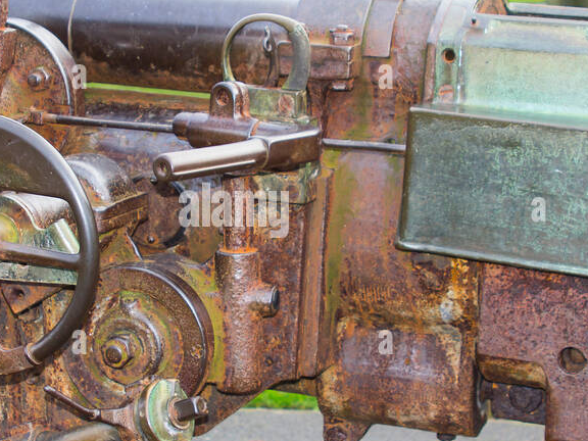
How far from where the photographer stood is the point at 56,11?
9.77ft

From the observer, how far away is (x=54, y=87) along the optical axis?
2772 millimetres

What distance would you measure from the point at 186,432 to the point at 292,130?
1.95 feet

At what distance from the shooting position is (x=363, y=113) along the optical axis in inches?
103

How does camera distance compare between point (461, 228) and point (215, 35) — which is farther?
point (215, 35)

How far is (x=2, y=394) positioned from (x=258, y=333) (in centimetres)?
62

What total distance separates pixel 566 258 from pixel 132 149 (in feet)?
2.98

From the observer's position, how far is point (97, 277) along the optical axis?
240 cm

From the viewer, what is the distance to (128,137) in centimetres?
279

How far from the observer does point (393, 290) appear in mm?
2596

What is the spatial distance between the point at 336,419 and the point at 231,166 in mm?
755

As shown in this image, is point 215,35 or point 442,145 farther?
point 215,35

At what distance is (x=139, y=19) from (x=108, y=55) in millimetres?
103

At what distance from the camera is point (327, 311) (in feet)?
8.78

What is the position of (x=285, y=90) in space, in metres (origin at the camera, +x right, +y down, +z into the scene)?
(-0.02, -0.23, 2.53)

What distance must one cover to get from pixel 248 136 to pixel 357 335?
1.55 feet

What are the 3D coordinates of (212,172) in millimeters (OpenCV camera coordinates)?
(-133, -79, 2288)

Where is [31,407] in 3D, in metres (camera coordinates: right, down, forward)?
(-0.54, 0.38, 2.83)

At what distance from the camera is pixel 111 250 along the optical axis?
2672 millimetres

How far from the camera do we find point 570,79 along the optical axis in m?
2.42
